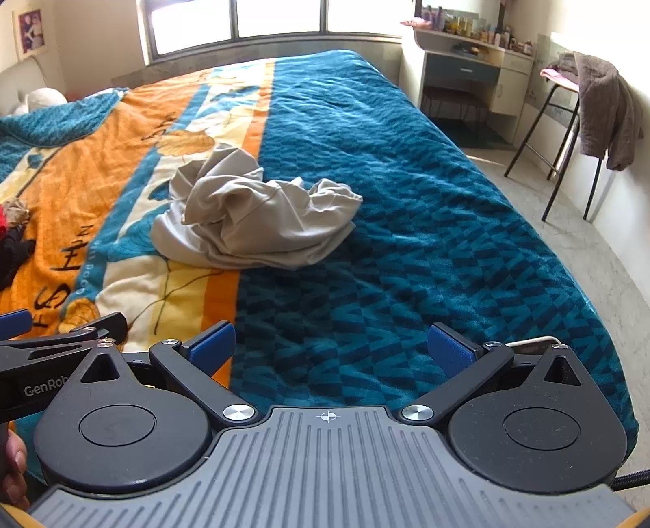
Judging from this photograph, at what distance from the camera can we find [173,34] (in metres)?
1.566

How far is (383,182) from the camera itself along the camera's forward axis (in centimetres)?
50.5

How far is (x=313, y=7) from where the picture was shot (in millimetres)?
1638

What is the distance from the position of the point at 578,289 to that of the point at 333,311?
1.063 feet

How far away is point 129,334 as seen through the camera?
31.8cm

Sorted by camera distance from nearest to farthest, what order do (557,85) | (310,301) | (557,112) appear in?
(310,301)
(557,85)
(557,112)

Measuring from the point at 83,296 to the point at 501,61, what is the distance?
243.9 cm

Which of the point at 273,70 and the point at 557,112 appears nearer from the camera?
the point at 273,70

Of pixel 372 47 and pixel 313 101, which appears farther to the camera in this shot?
pixel 372 47

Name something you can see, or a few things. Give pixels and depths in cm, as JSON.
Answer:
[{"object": "grey garment", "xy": [256, 219], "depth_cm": 33.2}]

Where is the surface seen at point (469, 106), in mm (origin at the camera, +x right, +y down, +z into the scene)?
(1084, -1172, 2006)

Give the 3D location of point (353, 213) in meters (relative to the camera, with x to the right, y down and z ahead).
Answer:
(0.028, -0.056, 0.404)

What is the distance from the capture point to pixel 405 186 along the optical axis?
1.617 feet

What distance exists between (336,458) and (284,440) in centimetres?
1.1

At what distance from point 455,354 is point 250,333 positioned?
256 millimetres

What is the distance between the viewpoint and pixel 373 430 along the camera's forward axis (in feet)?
0.169

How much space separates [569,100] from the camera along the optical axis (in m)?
1.257

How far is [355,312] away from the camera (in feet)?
1.098
